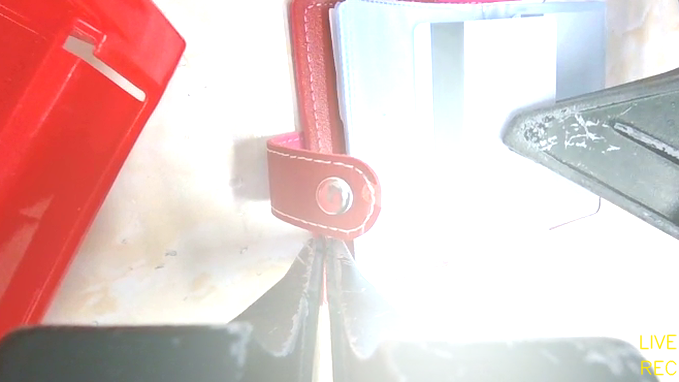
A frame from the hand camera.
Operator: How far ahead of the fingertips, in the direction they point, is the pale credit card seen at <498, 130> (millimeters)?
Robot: around 47 mm
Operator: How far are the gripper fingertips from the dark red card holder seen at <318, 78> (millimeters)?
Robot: around 56 mm
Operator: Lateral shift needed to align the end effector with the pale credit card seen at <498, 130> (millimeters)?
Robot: right 67 mm
